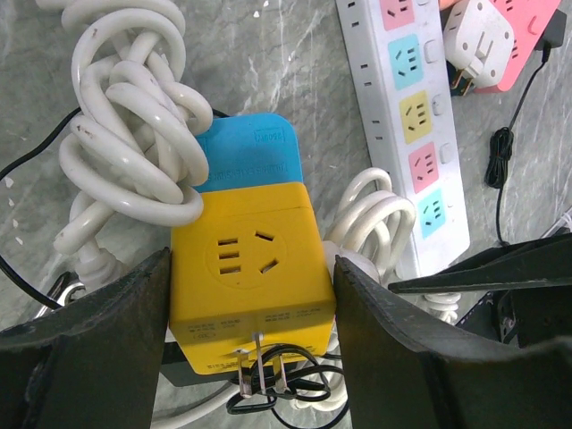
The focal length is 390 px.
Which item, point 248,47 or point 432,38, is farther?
point 432,38

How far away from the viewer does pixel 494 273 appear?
0.177m

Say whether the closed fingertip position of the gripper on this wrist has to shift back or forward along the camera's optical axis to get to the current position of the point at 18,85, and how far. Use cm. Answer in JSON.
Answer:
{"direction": "forward", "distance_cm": 3.1}

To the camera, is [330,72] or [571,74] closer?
[330,72]

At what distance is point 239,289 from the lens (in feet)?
0.441

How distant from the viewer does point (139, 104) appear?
4.92 inches

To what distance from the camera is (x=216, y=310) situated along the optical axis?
5.08 inches

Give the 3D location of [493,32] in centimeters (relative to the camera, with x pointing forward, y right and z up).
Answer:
(32.3, 17.1, 15.0)

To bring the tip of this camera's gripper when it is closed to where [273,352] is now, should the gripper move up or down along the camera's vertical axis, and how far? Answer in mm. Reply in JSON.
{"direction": "down", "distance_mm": 35}

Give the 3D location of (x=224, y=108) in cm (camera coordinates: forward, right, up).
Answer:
(24.4, -3.9, 6.7)

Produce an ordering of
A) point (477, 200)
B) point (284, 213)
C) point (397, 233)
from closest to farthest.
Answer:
point (284, 213), point (397, 233), point (477, 200)

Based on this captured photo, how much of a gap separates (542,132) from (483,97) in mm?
147

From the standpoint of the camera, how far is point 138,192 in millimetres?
130

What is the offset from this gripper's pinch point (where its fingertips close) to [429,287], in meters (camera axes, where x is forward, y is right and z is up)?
(0.038, 0.080, -0.017)

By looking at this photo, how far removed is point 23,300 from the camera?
194 millimetres

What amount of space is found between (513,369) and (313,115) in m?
0.256

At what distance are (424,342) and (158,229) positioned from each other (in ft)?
0.625

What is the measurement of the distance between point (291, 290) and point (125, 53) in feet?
0.388

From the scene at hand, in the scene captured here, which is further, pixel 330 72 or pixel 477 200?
pixel 477 200

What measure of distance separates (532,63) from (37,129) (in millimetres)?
501

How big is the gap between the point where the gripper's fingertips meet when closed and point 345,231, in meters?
0.063

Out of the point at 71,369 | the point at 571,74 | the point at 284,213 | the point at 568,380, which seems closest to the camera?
the point at 568,380

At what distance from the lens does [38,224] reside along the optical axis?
0.635ft

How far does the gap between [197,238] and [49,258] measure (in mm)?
106

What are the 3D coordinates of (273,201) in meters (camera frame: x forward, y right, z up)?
(0.158, -0.005, 0.005)

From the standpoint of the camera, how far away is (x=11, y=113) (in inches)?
7.09

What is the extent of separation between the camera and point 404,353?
2.86 inches
